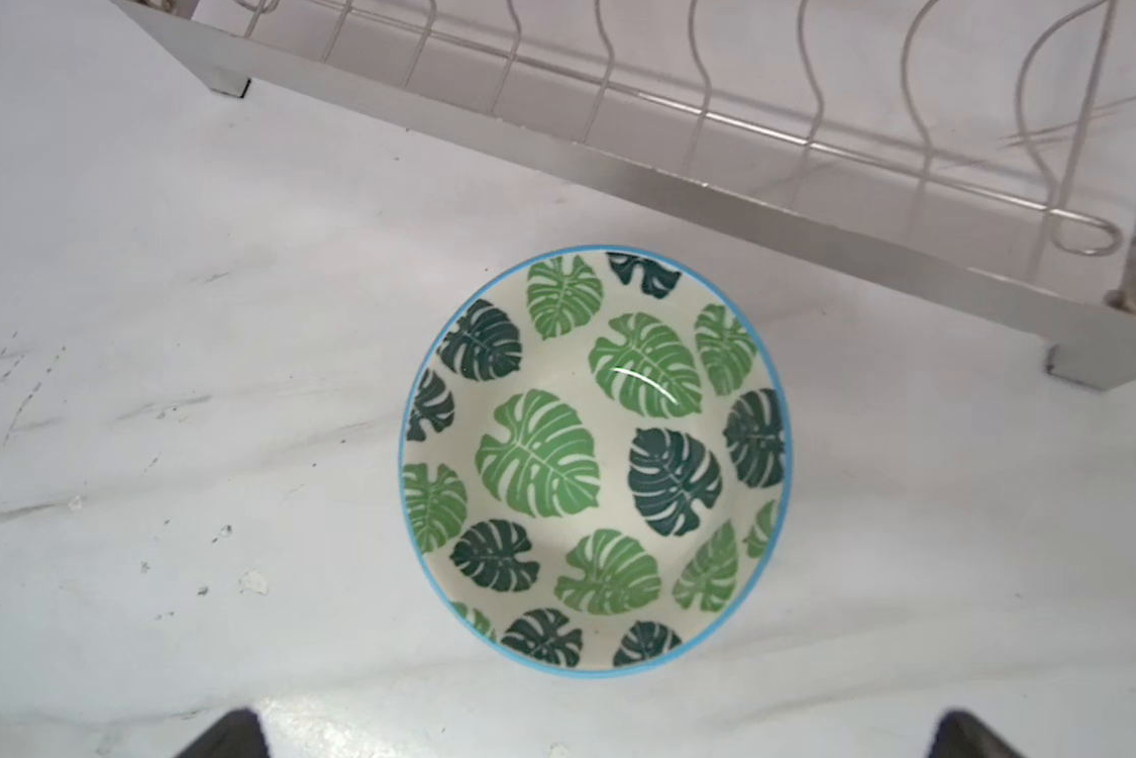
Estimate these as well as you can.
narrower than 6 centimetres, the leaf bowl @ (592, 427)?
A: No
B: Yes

A

